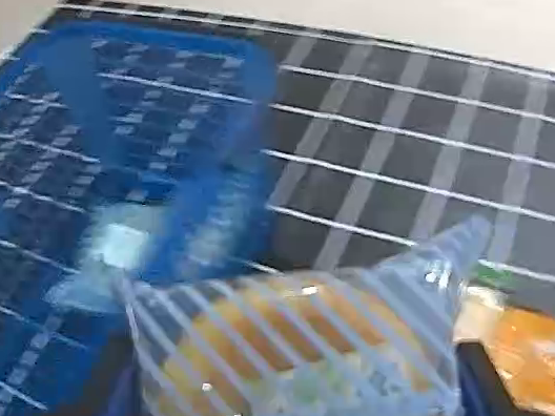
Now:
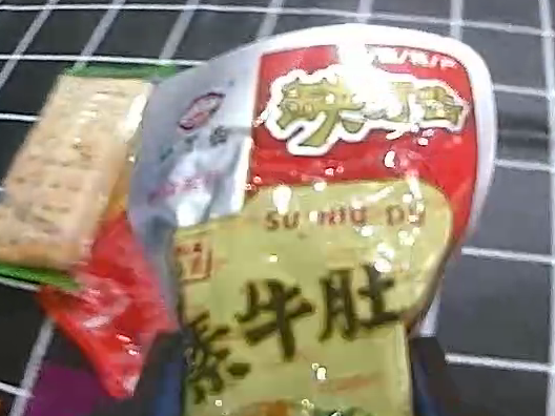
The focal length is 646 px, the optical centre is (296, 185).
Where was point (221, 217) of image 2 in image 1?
out of view
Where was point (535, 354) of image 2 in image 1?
out of view
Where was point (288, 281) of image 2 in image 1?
out of view
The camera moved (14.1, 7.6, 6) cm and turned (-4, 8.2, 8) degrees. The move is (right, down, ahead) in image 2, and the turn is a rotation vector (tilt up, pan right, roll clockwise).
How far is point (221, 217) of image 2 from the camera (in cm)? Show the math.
Same point in image 1: out of view, so can't triangulate
Estimated depth: about 11.7 cm
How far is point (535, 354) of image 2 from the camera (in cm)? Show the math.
Same point in image 1: out of view, so can't triangulate
Estimated depth: about 22.6 cm
